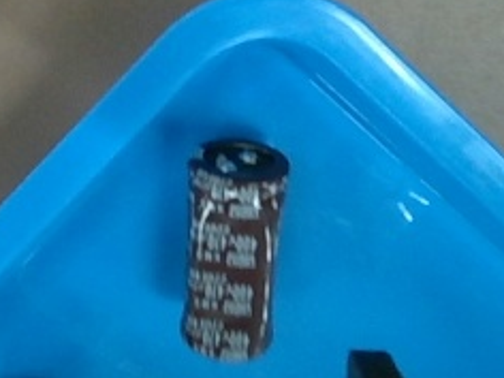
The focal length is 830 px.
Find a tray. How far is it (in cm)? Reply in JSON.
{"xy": [426, 253], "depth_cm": 26.9}
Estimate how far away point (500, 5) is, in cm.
24.2
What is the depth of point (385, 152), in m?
0.26
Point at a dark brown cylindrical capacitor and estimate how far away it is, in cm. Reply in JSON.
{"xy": [240, 178], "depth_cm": 23.0}
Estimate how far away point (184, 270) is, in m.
0.27
